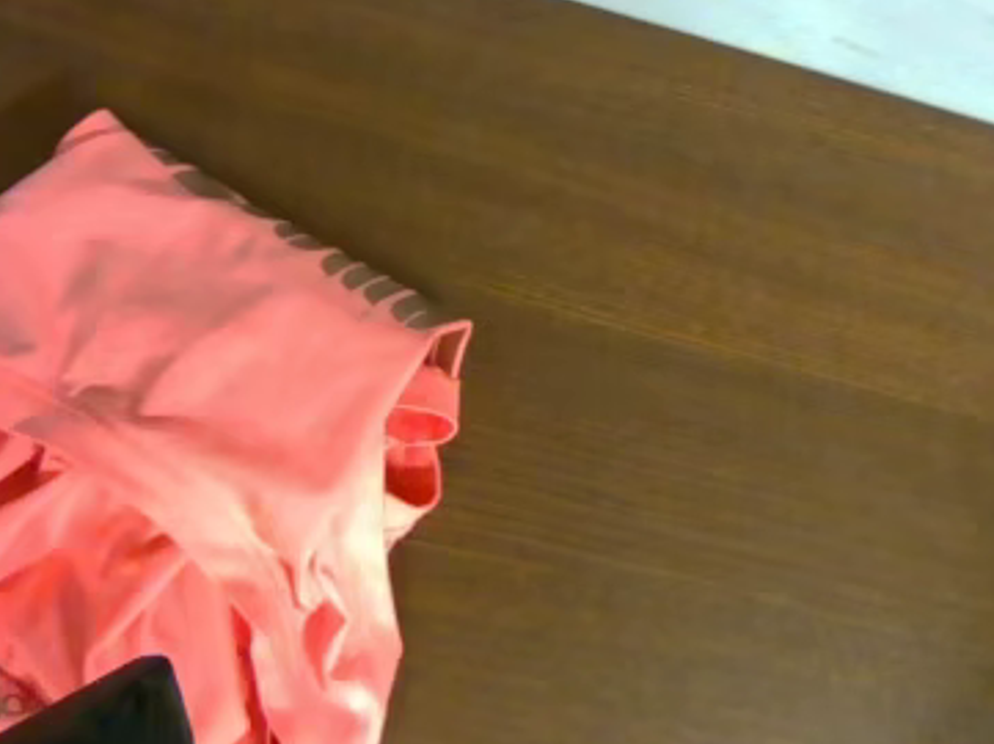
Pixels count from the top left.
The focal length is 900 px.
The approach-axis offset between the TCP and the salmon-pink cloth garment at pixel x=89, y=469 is 17 cm.
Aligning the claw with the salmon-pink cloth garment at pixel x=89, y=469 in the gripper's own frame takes 17 cm to the left and 8 cm down.
